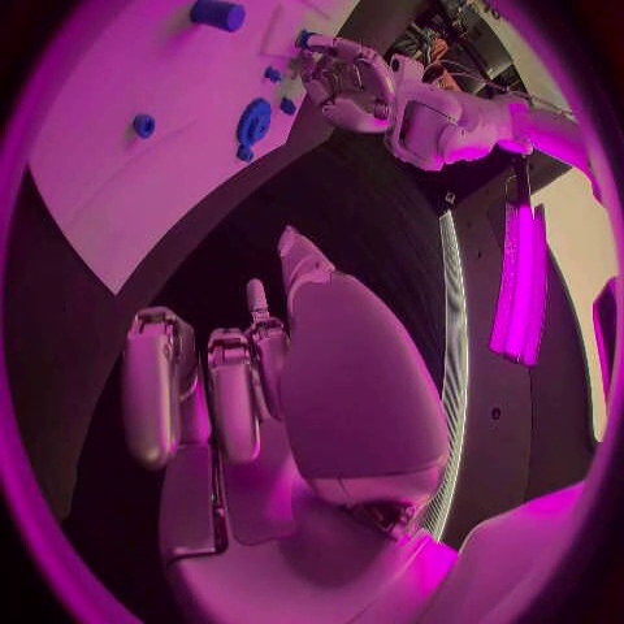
The scene depth at the surface at (445, 359) is 112 cm.
Comparing the surface at (168, 250) with the surface at (381, 221), the nearer to the camera is the surface at (168, 250).
The distance between the lens and the surface at (180, 215) is 18 cm.
Relative to the camera, the surface at (416, 272) sits at a depth of 122 cm.
Looking through the camera, the surface at (342, 159) is about 120 cm away.
In camera coordinates, the surface at (238, 189) has a depth of 30 cm.
The direct distance between the surface at (238, 189) and the surface at (342, 159) works out to 127 cm.
